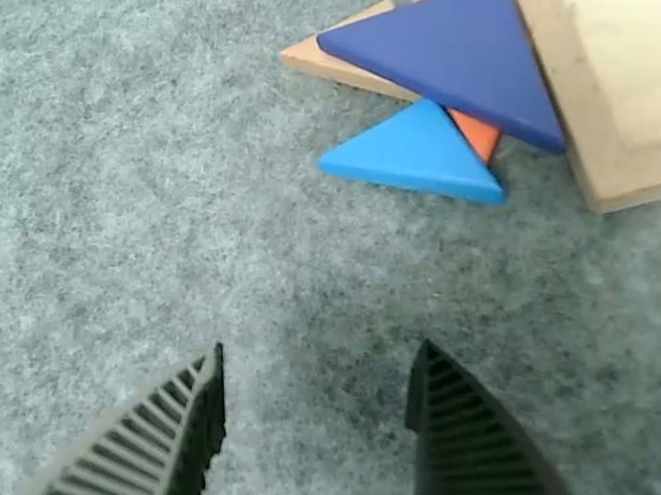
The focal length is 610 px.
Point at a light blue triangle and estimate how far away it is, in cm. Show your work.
Position in the image: (414, 150)
Endpoints: (410, 188), (426, 99)
Apparent size = √((426 - 410)² + (188 - 99)²) = 90 px
True size ≈ 2.1 cm
Distance = focal length × true size / apparent size = 610 × 2.1 / 90 = 14.2 cm
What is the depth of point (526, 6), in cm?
13.8
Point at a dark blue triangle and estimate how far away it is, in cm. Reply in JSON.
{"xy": [453, 46], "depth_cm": 14.1}
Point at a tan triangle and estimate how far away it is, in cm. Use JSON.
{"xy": [302, 57], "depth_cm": 15.9}
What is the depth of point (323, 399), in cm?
14.2
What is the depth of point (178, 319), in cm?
15.8
